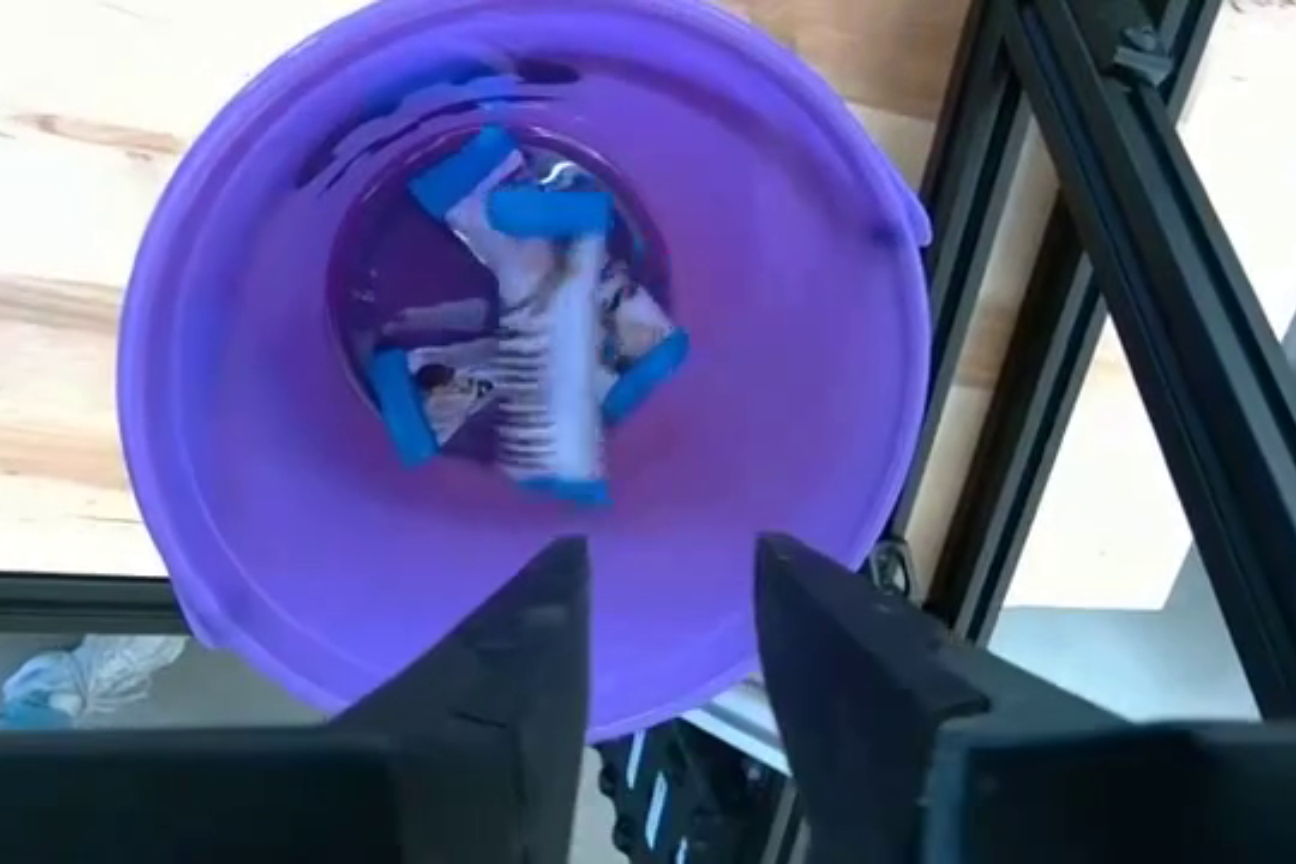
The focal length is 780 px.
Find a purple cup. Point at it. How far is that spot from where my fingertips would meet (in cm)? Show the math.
Where the fingertips would meet: at (686, 567), depth ≈ 10.9 cm
Purple cup: at (262, 577), depth ≈ 15.4 cm
Forward = object depth − fingertip depth = 15.4 − 10.9 = 4.5 cm
Right of the fingertips ≈ -8.0 cm
Down from the fingertips ≈ 1.0 cm
Total distance = √(forward² + right² + down²) = √(4.5² + (-8.0)² + 1.0²) = 9.2 cm
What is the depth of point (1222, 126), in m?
0.283
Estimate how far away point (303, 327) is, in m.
0.201
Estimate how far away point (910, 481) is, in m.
0.294
